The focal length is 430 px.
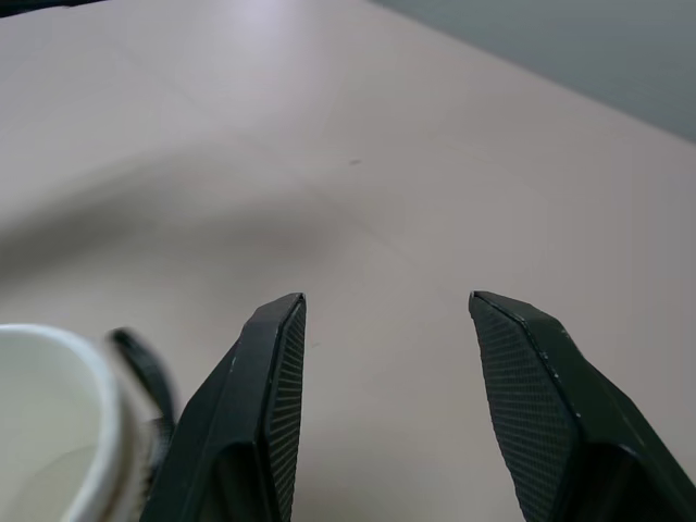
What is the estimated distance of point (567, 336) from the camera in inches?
2.90

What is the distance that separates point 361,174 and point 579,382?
346mm

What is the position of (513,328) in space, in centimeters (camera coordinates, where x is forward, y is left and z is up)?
(7.8, -3.1, -1.2)

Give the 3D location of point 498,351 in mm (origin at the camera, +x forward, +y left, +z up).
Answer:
(86, -31, -18)

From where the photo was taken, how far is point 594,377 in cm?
6.6

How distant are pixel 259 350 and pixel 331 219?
28.8cm

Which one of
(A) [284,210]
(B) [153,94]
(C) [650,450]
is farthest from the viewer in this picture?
(B) [153,94]

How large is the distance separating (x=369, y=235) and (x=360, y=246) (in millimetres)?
14

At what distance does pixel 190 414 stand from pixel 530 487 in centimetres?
5.7

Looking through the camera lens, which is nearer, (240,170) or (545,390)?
(545,390)

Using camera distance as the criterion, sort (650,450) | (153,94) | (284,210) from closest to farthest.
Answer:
1. (650,450)
2. (284,210)
3. (153,94)

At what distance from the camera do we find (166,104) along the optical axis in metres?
0.455

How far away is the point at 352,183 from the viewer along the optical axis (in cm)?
38.7

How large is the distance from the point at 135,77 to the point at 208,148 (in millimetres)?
171

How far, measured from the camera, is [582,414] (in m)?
0.060

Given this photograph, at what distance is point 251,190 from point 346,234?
0.096m

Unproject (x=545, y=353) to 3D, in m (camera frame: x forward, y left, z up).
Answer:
(0.069, -0.033, -0.015)

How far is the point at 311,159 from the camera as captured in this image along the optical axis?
0.407 meters

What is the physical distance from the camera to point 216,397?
0.211ft

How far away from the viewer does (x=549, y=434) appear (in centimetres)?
6.5

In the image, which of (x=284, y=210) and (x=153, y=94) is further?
(x=153, y=94)

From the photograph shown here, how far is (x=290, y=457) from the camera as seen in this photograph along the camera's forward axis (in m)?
0.073

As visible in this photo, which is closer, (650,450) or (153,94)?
(650,450)
